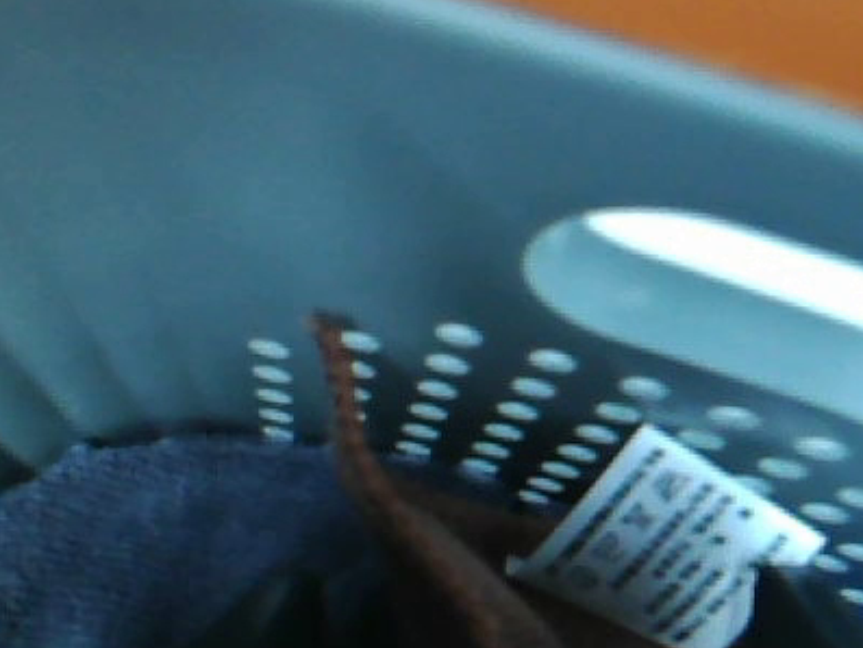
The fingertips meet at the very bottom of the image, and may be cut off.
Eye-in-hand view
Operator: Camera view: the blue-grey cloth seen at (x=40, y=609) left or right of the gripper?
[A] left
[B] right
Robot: [A] left
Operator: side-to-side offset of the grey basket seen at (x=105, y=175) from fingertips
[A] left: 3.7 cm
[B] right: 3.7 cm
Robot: [A] left: 3.7 cm
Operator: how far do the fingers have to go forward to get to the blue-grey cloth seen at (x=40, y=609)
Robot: 1.4 cm.
